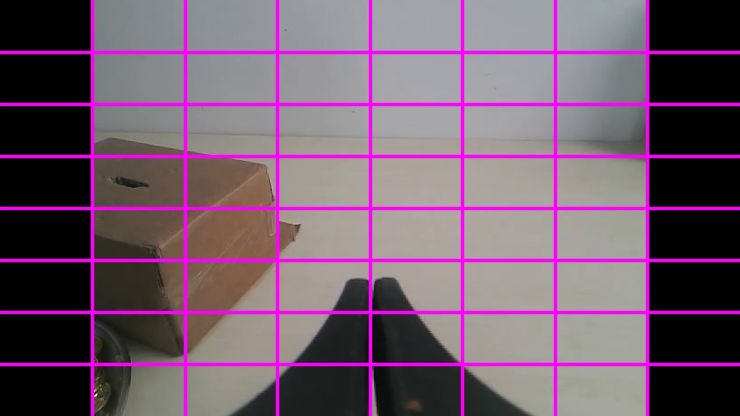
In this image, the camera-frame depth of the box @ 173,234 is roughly 30.7 centimetres.
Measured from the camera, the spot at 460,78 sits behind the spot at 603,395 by 31.8 centimetres.
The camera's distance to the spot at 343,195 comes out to 54.7 centimetres.
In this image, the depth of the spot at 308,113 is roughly 68.7 centimetres.
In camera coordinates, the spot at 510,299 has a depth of 39.4 centimetres.
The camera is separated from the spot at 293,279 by 42.0 centimetres.
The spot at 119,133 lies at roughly 73.9 centimetres from the camera.
